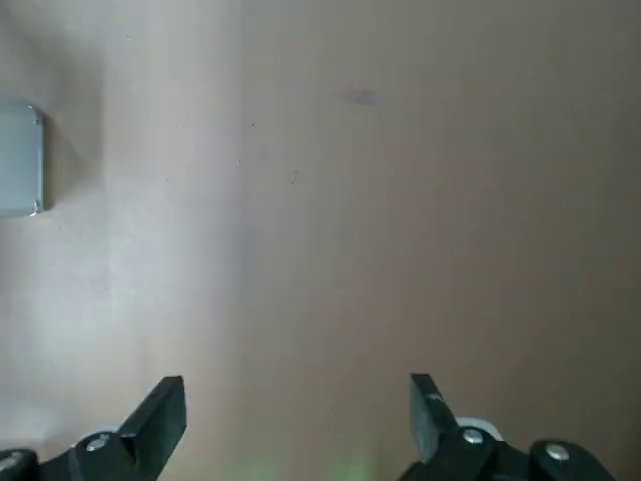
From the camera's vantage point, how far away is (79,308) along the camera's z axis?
2.072 feet

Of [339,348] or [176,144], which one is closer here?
[176,144]

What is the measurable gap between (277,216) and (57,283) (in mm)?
380

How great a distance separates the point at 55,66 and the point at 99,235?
0.255m

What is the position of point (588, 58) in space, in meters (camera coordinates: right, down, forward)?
(0.364, -0.251, 0.525)

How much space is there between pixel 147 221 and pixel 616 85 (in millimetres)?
704

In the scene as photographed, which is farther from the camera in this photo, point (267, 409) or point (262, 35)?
point (267, 409)

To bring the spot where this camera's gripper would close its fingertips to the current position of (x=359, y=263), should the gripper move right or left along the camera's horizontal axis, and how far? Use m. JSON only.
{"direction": "right", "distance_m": 0.065}

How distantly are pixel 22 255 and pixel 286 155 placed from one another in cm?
45.9

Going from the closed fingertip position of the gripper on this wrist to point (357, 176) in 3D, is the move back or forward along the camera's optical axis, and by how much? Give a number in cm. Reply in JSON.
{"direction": "forward", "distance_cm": 41.5}

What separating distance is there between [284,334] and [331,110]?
1.146 feet

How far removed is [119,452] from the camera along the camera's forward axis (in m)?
0.095

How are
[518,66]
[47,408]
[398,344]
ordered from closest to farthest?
[518,66] < [398,344] < [47,408]

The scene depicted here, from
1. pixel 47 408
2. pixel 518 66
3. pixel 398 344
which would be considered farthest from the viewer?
pixel 47 408

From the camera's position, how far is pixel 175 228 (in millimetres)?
600

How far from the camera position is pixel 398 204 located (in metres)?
0.575

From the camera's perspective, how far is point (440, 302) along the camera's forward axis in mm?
598

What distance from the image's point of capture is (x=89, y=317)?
2.078 ft

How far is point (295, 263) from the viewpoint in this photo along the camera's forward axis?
598mm

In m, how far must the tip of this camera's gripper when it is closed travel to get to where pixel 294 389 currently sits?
0.517

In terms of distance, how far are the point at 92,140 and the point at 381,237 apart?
18.12 inches

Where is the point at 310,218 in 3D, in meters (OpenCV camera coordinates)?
(-0.016, -0.035, 0.585)

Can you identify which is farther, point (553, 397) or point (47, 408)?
point (47, 408)

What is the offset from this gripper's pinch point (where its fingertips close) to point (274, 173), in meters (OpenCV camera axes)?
(-0.061, -0.156, 0.421)

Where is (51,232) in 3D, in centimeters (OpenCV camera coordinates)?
(-43.0, -1.5, 61.1)

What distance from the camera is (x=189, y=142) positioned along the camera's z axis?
57.5cm

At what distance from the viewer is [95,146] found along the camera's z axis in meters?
0.584
